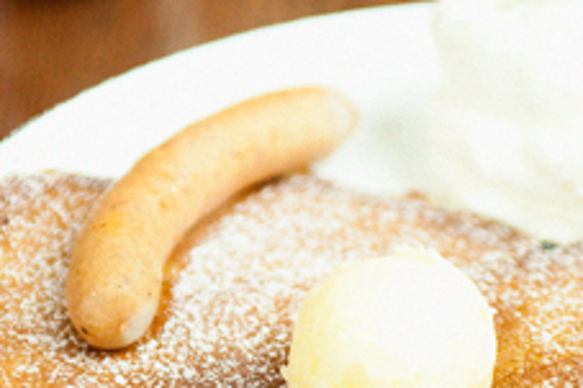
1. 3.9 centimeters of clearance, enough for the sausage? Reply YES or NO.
YES
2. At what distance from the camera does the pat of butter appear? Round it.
About 40 centimeters
